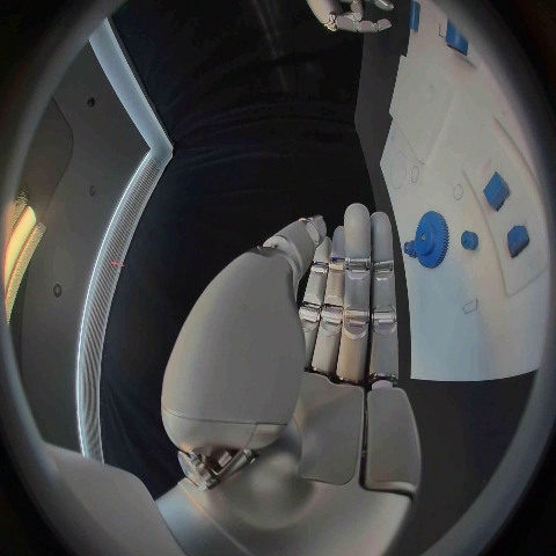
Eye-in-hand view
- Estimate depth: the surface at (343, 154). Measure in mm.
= 808
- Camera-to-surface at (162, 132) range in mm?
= 1392
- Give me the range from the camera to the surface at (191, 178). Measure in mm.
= 1113
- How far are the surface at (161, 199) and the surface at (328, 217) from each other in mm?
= 1479
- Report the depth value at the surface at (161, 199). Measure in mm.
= 1179
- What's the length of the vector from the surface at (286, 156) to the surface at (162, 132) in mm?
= 1910
